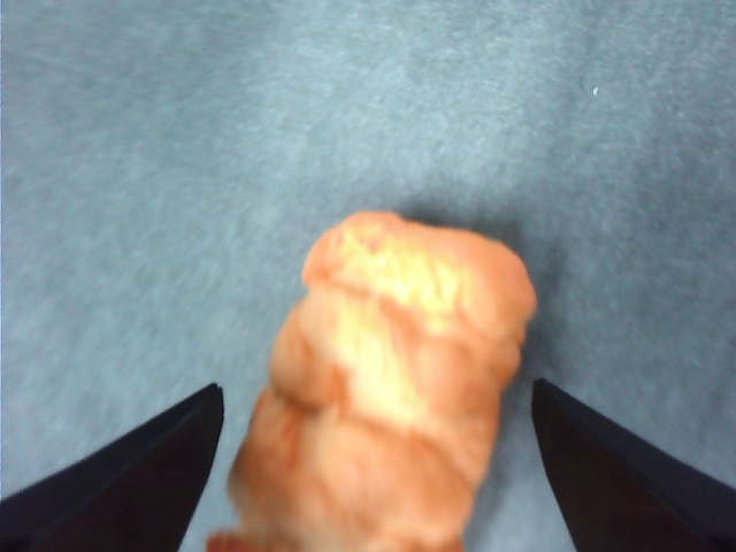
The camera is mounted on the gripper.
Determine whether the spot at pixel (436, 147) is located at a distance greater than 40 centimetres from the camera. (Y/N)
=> N.
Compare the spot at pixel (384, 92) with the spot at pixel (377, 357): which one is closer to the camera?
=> Out of the spot at pixel (384, 92) and the spot at pixel (377, 357), closest to the camera is the spot at pixel (377, 357).
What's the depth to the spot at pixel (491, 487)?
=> Along the camera's viewing axis, the spot at pixel (491, 487) is 14.1 centimetres out.
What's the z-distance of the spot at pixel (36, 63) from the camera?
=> The z-distance from the camera to the spot at pixel (36, 63) is 17.7 centimetres.
